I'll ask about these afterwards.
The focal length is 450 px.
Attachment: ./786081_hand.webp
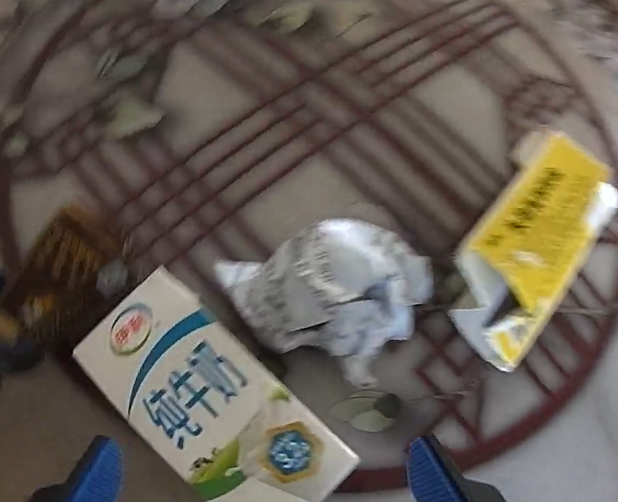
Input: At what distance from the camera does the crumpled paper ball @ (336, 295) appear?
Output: 16.0 cm from the camera.
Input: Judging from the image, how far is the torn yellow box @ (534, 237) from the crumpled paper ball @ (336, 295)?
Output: Approximately 9.9 cm.
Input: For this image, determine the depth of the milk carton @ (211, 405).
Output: Roughly 15.5 cm from the viewpoint.
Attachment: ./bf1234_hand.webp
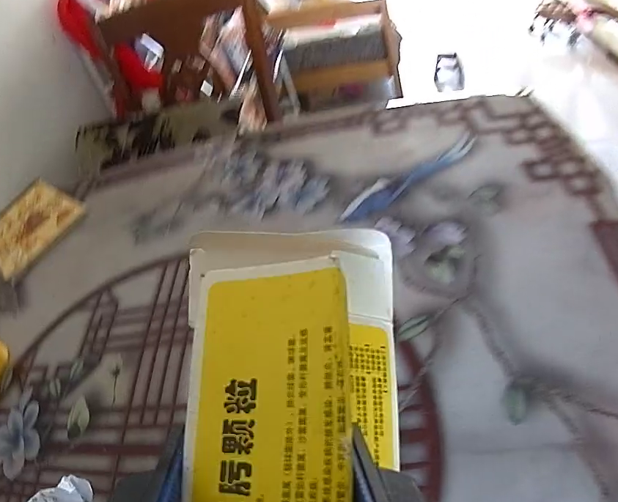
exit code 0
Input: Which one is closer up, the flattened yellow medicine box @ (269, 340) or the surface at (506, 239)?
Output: Looks like the flattened yellow medicine box @ (269, 340).
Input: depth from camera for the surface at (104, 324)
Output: That's 41.5 cm.
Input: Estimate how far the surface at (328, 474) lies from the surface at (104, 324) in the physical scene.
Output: Just about 38.8 cm.
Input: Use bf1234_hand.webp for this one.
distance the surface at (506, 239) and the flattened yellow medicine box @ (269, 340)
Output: It's about 33.2 cm.
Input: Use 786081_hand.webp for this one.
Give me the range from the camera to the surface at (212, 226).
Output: 22.5 cm or so.
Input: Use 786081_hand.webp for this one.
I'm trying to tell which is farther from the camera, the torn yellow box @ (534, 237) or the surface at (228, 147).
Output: The farther one is the surface at (228, 147).
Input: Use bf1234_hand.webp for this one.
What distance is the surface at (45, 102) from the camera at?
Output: The camera is 85.4 cm from the surface at (45, 102).
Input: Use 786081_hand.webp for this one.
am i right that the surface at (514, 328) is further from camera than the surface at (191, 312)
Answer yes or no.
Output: Yes
